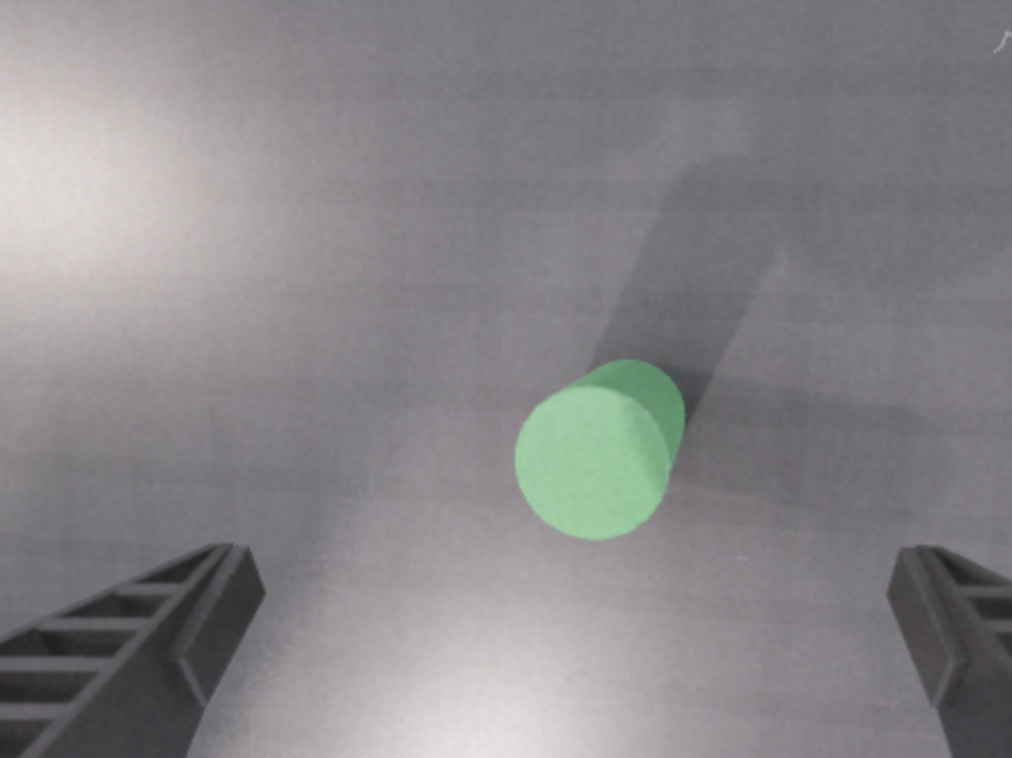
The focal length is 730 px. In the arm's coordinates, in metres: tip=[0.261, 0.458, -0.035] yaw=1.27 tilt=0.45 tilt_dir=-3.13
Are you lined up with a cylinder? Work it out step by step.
Cylinder: pixel (601, 449)
Spot straight below the gripper: (599, 523)
Error right in the image ≈ 0.000 m
Error up in the image ≈ 0.013 m
Image right, in the arm's axes = (cos(yaw), sin(yaw)) = (cos(1.27), sin(1.27)) = (0.296, 0.955)
Image up, in the arm's axes = (-sin(yaw), cos(yaw)) = (-0.955, 0.296)
Move = error right × image right + error up × image up = 0.000 × (0.296, 0.955) + 0.013 × (-0.955, 0.296) = (-0.012, 0.004) m
New position = tip + move = (0.261, 0.458) + (-0.012, 0.004) = (0.249, 0.462) m
Length of the move = √((-0.012)² + 0.004²) = 0.013 m
Lined up (within 0.02 m)? 0.013 < 0.02, so yes
